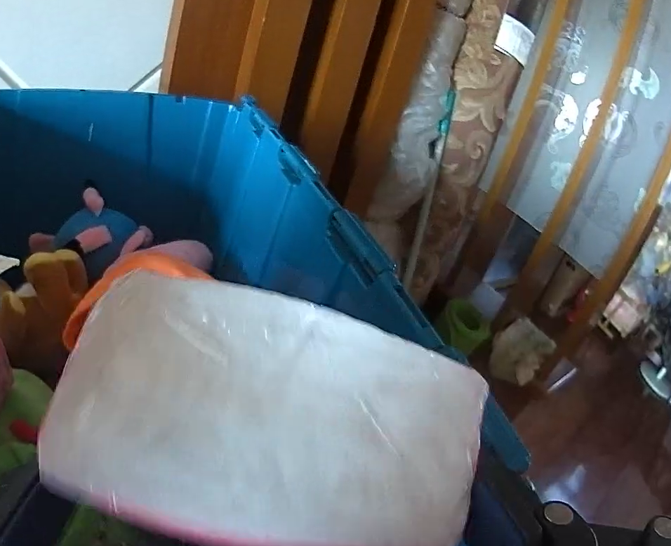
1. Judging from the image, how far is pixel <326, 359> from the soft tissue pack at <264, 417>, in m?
Approx. 0.020 m
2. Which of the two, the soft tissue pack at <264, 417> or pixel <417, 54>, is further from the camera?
Pixel <417, 54>
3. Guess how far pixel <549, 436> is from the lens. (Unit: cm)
Approx. 185.7 cm
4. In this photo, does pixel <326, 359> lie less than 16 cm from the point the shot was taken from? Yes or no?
Yes
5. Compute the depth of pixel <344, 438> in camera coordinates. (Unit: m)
Approx. 0.083 m
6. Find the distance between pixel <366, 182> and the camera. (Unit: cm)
Approx. 94.7 cm
